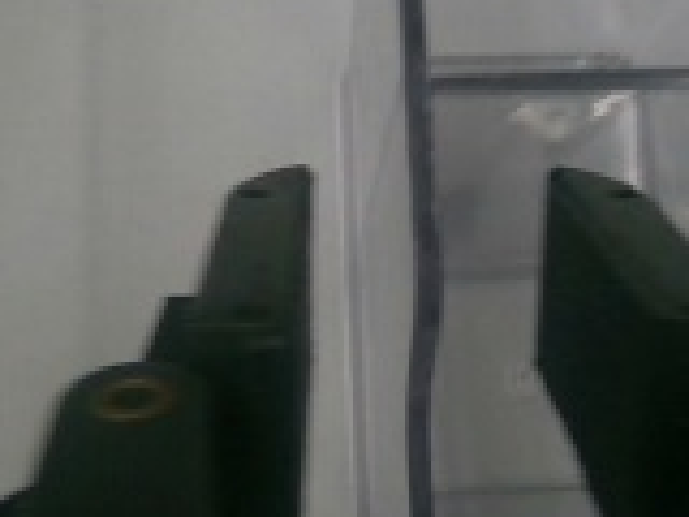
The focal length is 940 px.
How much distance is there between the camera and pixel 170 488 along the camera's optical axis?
0.207 ft

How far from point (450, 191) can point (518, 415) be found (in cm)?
4.3

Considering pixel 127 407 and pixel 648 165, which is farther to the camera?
pixel 648 165

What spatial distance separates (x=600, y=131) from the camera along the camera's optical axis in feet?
0.602

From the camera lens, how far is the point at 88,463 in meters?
0.065

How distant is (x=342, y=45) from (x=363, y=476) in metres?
0.082

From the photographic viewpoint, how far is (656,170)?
18.3cm

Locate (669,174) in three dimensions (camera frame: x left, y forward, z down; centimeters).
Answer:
(-6.3, 18.3, -1.7)

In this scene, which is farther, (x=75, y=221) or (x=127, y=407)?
(x=75, y=221)

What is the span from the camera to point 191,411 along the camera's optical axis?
0.070m

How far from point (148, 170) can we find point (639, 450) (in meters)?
0.119

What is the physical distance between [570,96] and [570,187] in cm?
9.3

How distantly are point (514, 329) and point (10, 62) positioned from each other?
0.109 m

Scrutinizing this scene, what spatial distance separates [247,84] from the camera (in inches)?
7.09

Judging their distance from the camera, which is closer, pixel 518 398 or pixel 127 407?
pixel 127 407

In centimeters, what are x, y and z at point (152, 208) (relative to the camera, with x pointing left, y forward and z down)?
(3.6, 17.5, -0.9)

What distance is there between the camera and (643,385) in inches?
3.05

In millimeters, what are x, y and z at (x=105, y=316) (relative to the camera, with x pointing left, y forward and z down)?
(43, 171, 10)

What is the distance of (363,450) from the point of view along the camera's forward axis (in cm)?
17.0

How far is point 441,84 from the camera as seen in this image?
0.590 ft
